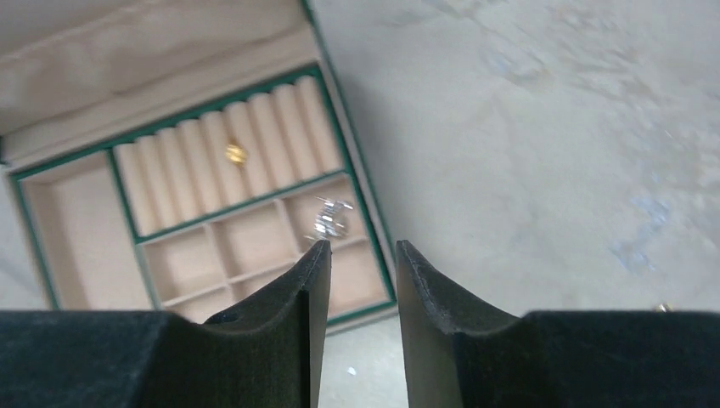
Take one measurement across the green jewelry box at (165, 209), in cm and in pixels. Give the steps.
True size ≈ 22.4 cm
Endpoints: (30, 253), (358, 148)
Apparent size = sqrt((358 - 30)^2 + (253 - 148)^2) = 344 px
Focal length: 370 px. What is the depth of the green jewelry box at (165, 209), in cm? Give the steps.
Depth = focal length * true size / apparent size = 370 * 22.4 / 344 = 24.1 cm
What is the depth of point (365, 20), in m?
0.284
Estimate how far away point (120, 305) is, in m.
0.253
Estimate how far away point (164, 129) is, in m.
0.237
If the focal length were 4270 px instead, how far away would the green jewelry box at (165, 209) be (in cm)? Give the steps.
Depth = focal length * true size / apparent size = 4270 * 22.4 / 344 = 278.0 cm
